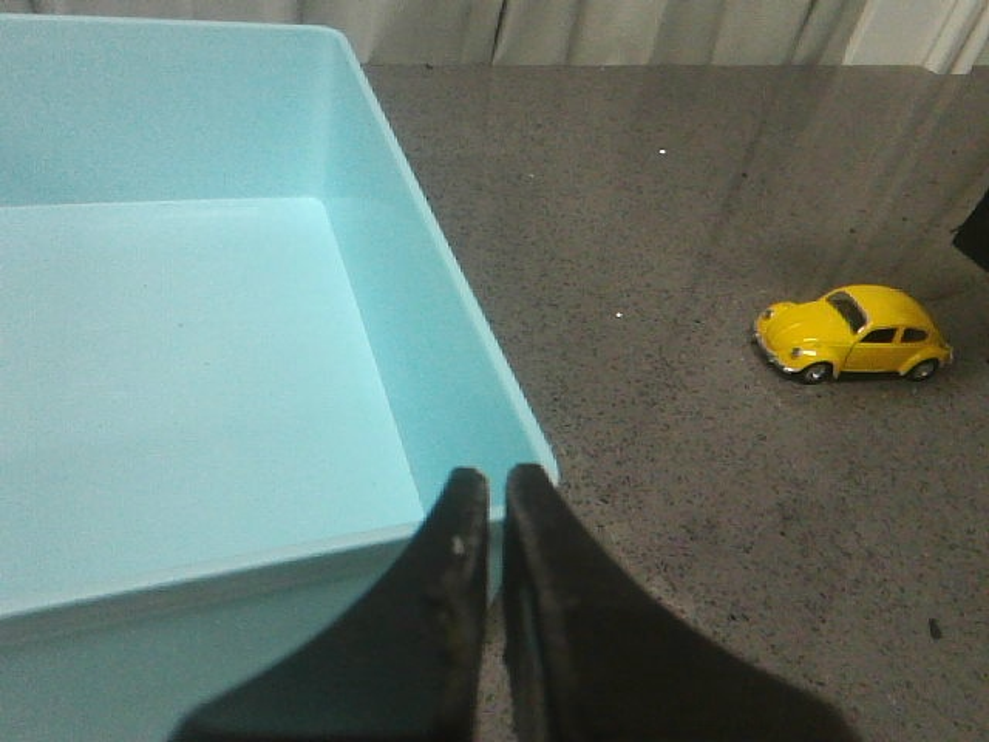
Given the gripper's current pointing direction, how far ahead of the fingertips is the yellow beetle, in centimetres? Roughly is fine. Leave out the unit.
29
Should the jaws be shifted right to match up with the yellow beetle? Return a boolean.
True
